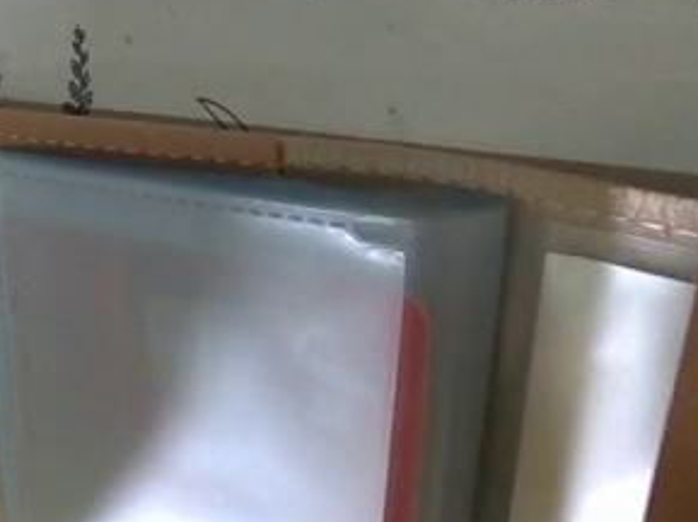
What's the distance to the red card seen at [411, 474] from the camera position? Give it in millimetres. A rough figure will do. 89
From the camera, how far is point [136, 380]? Give it in millimetres. A rough figure will do. 102
closer one? point [146, 134] / point [672, 370] point [672, 370]
Give me the direct distance from point [146, 134] to point [672, 370]. Give it in millimetres. A rough figure will do. 62
